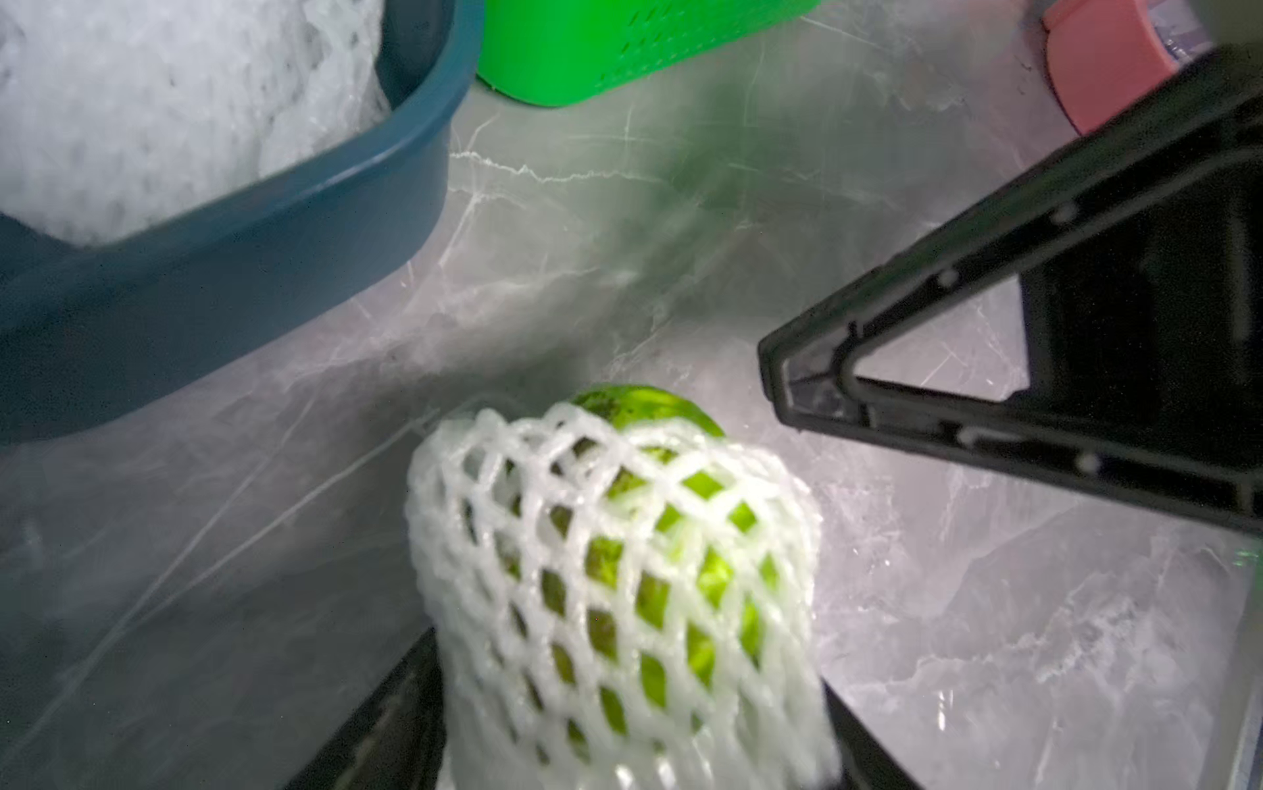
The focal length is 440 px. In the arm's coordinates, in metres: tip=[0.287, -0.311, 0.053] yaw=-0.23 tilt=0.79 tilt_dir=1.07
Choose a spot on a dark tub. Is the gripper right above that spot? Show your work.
Dark tub: at (274, 227)
Going straight down, the gripper lands at: (573, 614)
Offset right in the picture ≈ -0.067 m
Offset up in the picture ≈ 0.070 m
Picture right, in the arm's axes = (cos(yaw), sin(yaw)) = (cos(-0.23), sin(-0.23)) = (0.974, -0.228)
Picture up, in the arm's axes = (-sin(yaw), cos(yaw)) = (0.228, 0.974)
Move = offset right · picture right + offset up · picture up = -0.067 · (0.974, -0.228) + 0.070 · (0.228, 0.974) = (-0.049, 0.083) m
Target = tip + move = (0.287, -0.311) + (-0.049, 0.083) = (0.238, -0.228) m
Distance to move = √((-0.049)² + 0.083²) = 0.096 m
Lined up (within 0.02 m)? 0.096 ≥ 0.02, so no
